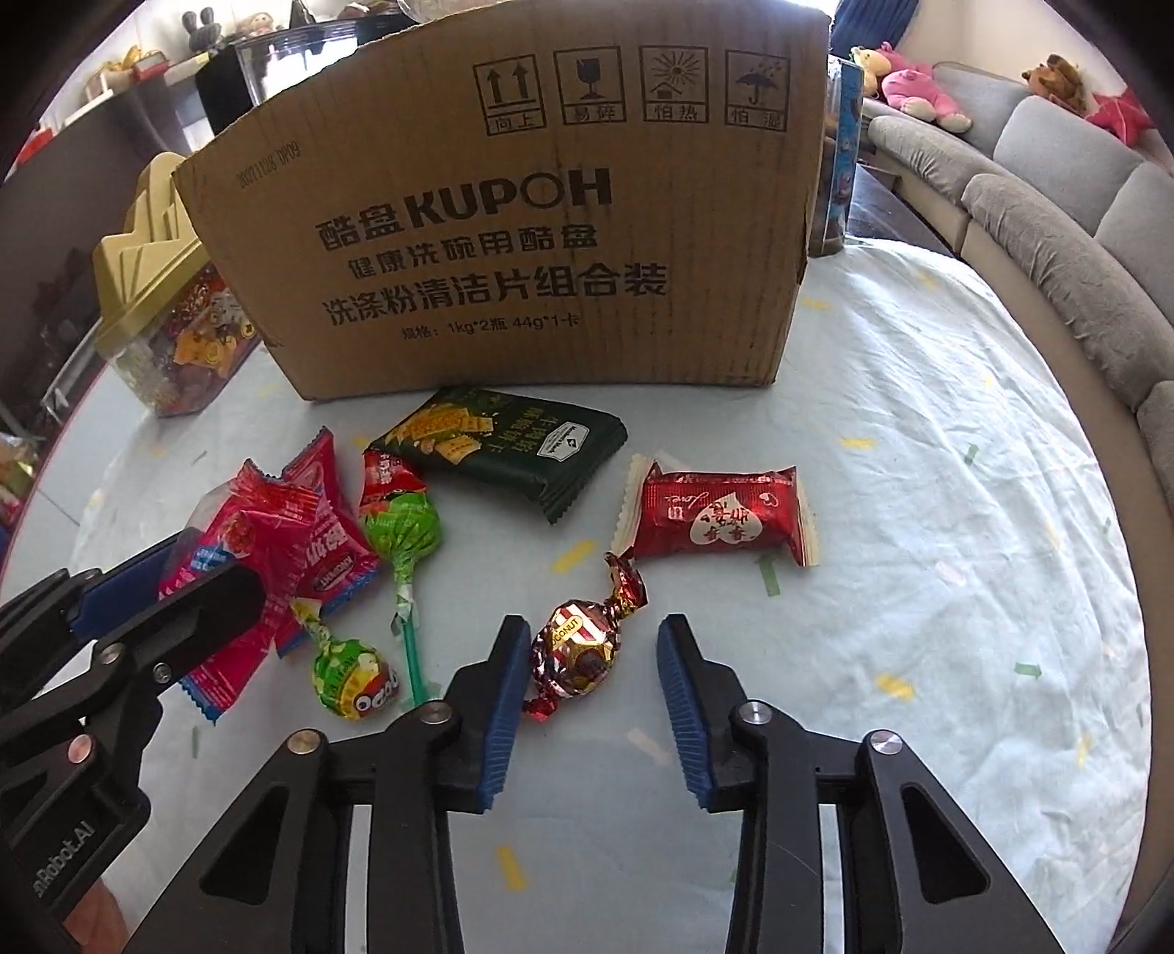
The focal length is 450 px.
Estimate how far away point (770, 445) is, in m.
0.157
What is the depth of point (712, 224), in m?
0.111
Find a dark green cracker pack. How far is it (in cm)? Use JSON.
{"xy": [507, 447], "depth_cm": 14.3}
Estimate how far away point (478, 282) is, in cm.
13.8
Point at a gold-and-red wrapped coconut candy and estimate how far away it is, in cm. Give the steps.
Location: (583, 645)
Endpoints: (552, 612), (615, 657)
Apparent span = sqrt((615 - 552)**2 + (657 - 612)**2) = 77 px
Physical span ~ 2.0 cm
Depth = focal length * physical span / apparent span = 450 * 2.0 / 77 = 11.7 cm
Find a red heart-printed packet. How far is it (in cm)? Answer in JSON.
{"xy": [717, 515], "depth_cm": 12.5}
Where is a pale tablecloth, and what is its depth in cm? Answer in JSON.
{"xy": [953, 550], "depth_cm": 12.5}
